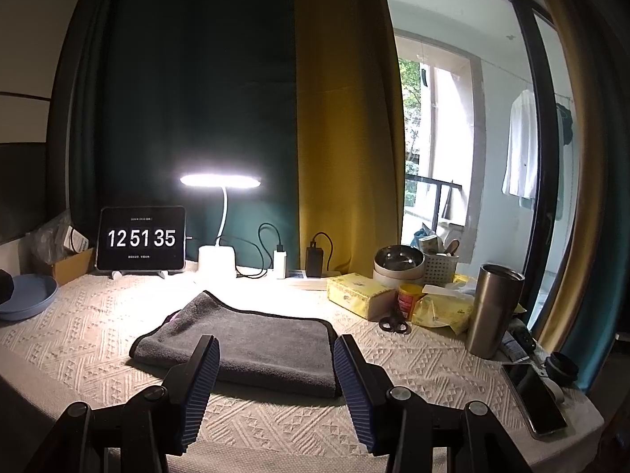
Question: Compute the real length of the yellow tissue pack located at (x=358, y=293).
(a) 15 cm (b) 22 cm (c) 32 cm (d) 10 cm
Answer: (a)

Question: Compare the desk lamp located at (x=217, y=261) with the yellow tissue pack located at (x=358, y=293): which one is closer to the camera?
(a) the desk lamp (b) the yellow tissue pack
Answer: (b)

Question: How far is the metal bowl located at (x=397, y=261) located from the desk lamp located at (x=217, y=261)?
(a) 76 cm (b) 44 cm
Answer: (b)

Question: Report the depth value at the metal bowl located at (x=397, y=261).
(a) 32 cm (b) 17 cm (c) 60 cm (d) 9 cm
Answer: (c)

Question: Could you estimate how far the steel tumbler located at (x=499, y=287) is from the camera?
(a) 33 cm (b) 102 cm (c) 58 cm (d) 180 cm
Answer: (a)

